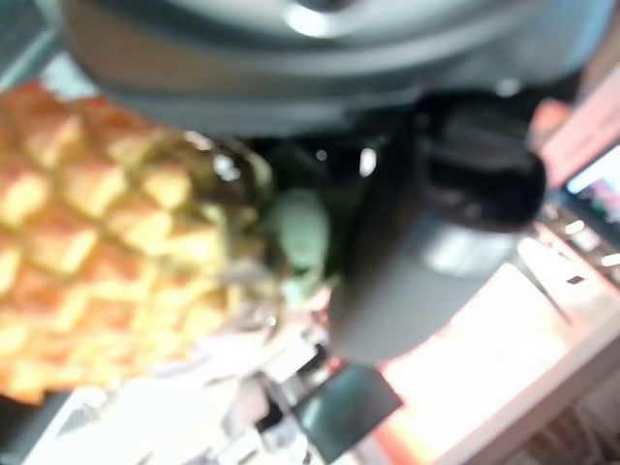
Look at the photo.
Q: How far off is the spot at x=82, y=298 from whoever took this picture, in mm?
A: roughly 80mm
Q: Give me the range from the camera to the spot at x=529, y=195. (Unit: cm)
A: roughly 5.1cm
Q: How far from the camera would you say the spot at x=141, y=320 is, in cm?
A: roughly 8.8cm
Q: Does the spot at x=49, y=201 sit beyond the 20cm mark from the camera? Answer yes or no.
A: no
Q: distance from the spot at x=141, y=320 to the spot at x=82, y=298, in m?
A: roughly 0.016m
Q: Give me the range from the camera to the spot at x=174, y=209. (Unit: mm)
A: roughly 85mm
